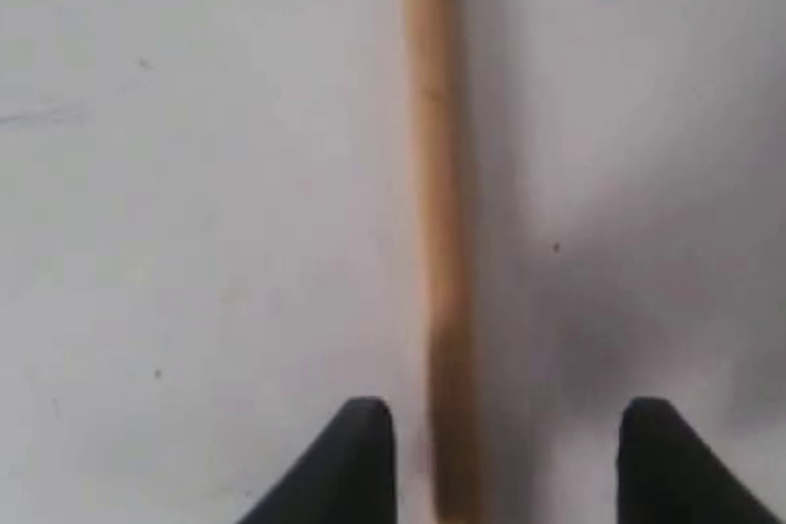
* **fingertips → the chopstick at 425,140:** 4 centimetres
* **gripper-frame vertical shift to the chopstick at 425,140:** 4 centimetres up
